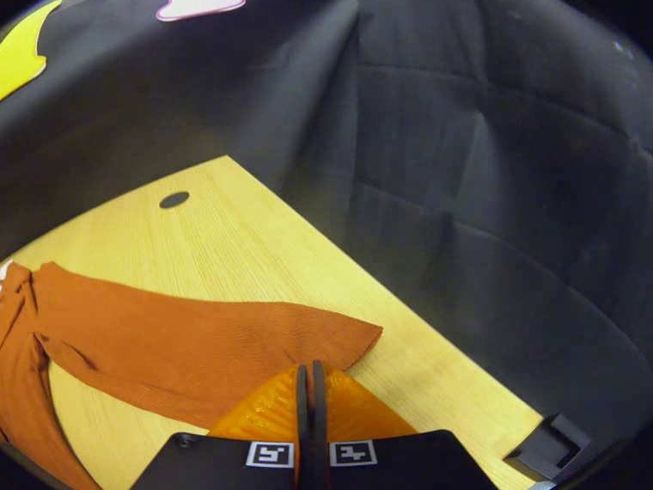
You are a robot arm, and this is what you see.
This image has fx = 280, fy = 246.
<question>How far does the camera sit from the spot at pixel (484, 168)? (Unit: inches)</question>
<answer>18.9</answer>
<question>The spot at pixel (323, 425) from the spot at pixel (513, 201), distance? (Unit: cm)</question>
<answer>57.1</answer>
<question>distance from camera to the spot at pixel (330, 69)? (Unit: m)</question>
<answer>0.514</answer>
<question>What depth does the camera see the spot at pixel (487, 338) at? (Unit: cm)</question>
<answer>61.9</answer>
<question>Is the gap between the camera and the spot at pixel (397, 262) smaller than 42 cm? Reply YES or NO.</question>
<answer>NO.</answer>
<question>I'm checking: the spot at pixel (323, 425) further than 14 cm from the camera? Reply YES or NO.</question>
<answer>NO.</answer>
